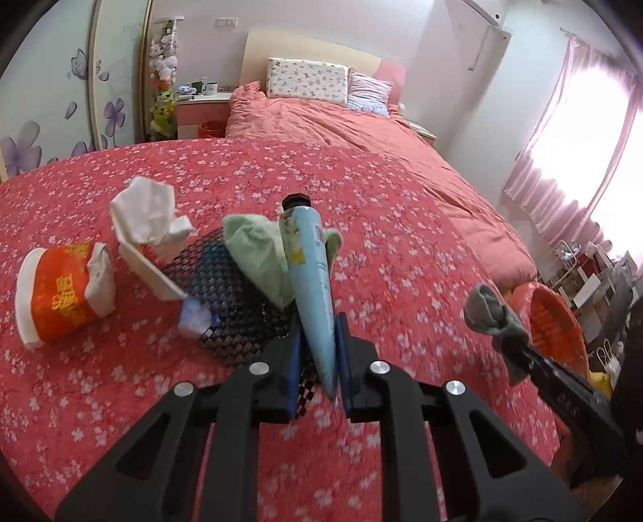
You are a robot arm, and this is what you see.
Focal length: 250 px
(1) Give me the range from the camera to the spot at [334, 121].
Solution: ~135 cm
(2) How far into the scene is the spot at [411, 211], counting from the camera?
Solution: ~32 cm
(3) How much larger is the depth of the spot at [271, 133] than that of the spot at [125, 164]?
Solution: ~76 cm
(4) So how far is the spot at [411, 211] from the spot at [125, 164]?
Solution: ~41 cm
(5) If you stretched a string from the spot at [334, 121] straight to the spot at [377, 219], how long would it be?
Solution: ~135 cm
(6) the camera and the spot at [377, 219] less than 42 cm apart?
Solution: Yes
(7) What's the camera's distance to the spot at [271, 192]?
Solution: ~27 cm
